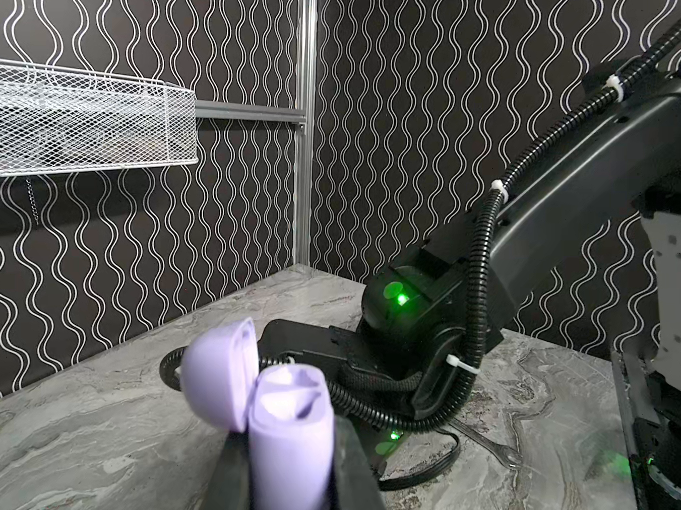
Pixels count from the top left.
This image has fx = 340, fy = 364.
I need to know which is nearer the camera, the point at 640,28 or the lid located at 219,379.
Of the point at 640,28 and the lid located at 219,379, the camera is closer to the lid located at 219,379.
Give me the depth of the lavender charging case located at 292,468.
The distance between the camera and the lavender charging case located at 292,468 comes out to 72 mm.
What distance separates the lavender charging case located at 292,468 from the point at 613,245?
As the crow flies, the lavender charging case located at 292,468 to the point at 613,245 is 774 mm.
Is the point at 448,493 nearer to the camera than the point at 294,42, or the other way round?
Between the point at 294,42 and the point at 448,493, the one closer to the camera is the point at 448,493.
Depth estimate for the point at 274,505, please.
The point at 274,505 lies at roughly 73 mm from the camera.
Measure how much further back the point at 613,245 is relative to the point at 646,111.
The front-to-back separation from the point at 646,111 back to the point at 613,245 is 432 mm.
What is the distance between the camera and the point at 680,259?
Along the camera's viewing axis, the point at 680,259 is 321 mm out.
